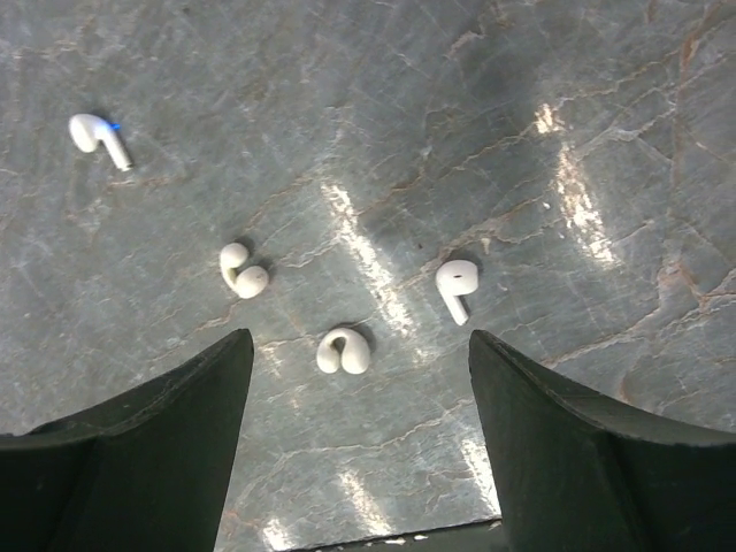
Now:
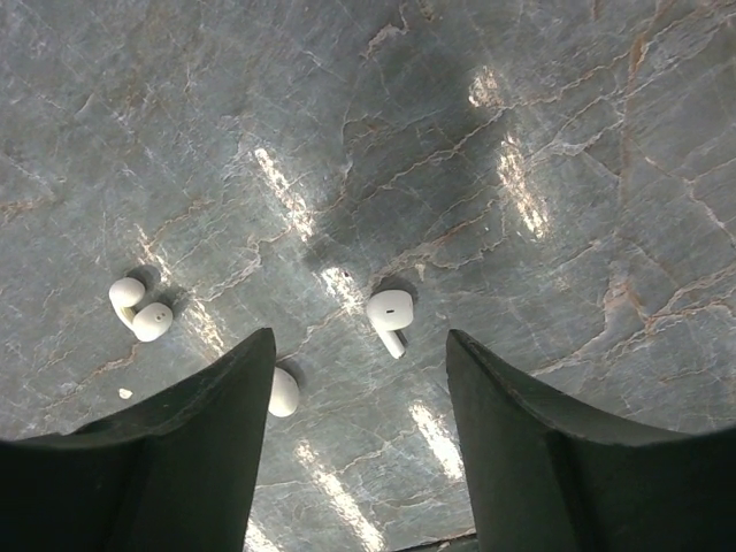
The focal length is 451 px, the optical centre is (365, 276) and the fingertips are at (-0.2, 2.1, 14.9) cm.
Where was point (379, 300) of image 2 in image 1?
[448, 267]
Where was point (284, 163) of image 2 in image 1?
[374, 147]
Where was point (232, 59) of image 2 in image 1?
[339, 61]
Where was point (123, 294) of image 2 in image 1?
[230, 257]
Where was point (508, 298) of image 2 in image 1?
[566, 272]
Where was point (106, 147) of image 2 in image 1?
[231, 133]
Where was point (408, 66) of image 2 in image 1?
[484, 64]
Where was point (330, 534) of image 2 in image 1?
[387, 503]
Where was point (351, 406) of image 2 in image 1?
[416, 372]
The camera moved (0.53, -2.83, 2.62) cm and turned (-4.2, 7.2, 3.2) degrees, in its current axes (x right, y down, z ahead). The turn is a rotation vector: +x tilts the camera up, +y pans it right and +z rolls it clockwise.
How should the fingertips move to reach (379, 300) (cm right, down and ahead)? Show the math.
In image 1: (448, 267)
Lens distortion: small
Without the rotation = (448, 267) rotated by (4.2, -7.2, -3.2) degrees = (389, 231)
Shift in y = 231 - 300 = -69 px
Pixels from centre = 231 - 276 = -45 px
Depth = (focal length * move down - pixels from centre * move ahead) / shift = (451 * (-2.83) - (-45) * 2.62) / (-69) = (-1276.33 - (-117.9)) / (-69) = -1158.43 / (-69) = 16.8 cm
Right of the camera = (x - centre x) * depth / focal length = (379 - 365) * 16.8 / 451 = 0.5 cm
Down from the camera = (y - centre y) * depth / focal length = (300 - 276) * 16.8 / 451 = 0.9 cm
Offset = (right, down, depth) - fingertips = (0.5, 0.9, 16.8) - (-0.2, 2.1, 14.9) = (0.7, -1.2, 1.9) cm
Between the fingers? no
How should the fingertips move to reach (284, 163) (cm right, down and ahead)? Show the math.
In image 1: (374, 147)
Lens distortion: small
Without the rotation = (374, 147) rotated by (4.2, -7.2, -3.2) degrees = (308, 111)
Shift in y = 111 - 163 = -52 px
Pixels from centre = 111 - 276 = -165 px
Depth = (focal length * move down - pixels from centre * move ahead) / shift = (451 * (-2.83) - (-165) * 2.62) / (-52) = (-1276.33 - (-432.3)) / (-52) = -844.03 / (-52) = 16.2 cm
Right of the camera = (x - centre x) * depth / focal length = (284 - 365) * 16.2 / 451 = -2.9 cm
Down from the camera = (y - centre y) * depth / focal length = (163 - 276) * 16.2 / 451 = -4.1 cm
Offset = (right, down, depth) - fingertips = (-2.9, -4.1, 16.2) - (-0.2, 2.1, 14.9) = (-2.7, -6.2, 1.3) cm
Between the fingers? no
